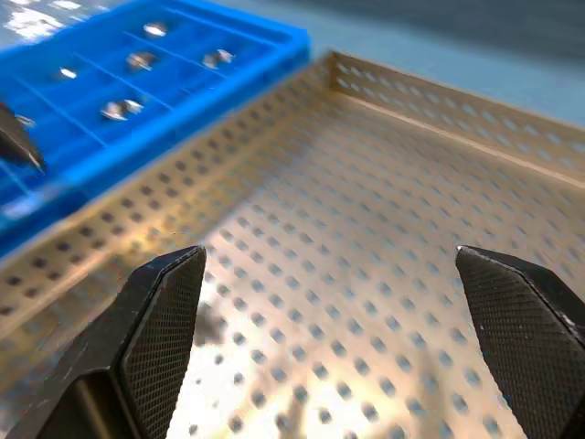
[INFO] closer: the spot at (194, 164) or the spot at (301, 41): the spot at (194, 164)
[INFO] est. distance the spot at (304, 370) to the spot at (255, 232): 9.7 cm
[INFO] the spot at (284, 370) distance from lens: 18.6 cm
[INFO] sensor-to-spot at (423, 407) distance: 17.0 cm
[INFO] depth order the spot at (255, 232) vs the spot at (465, 397) - farther: the spot at (255, 232)
[INFO] depth reading for the spot at (304, 370): 18.5 cm
